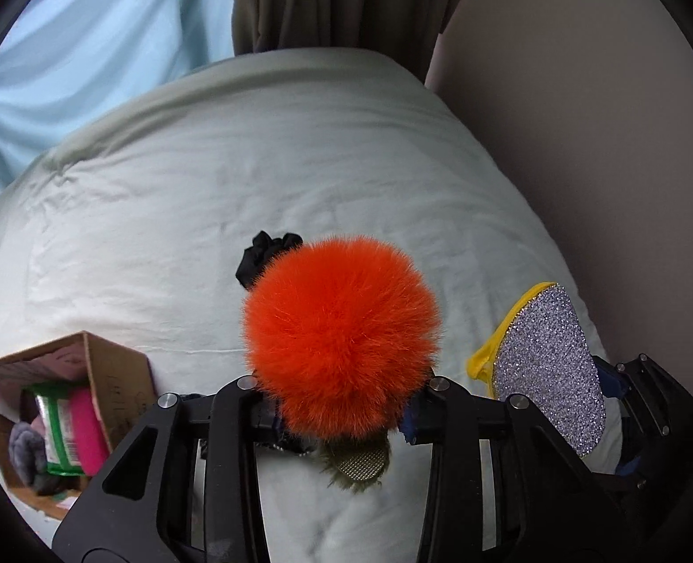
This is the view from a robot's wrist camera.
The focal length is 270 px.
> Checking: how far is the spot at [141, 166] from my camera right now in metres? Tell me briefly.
About 0.301 meters from the camera.
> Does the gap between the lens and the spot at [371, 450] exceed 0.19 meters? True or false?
false
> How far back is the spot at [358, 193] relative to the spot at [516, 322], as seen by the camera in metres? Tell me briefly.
Roughly 0.187 meters.
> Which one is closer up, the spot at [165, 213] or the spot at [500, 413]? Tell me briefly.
The spot at [500, 413], it seems.
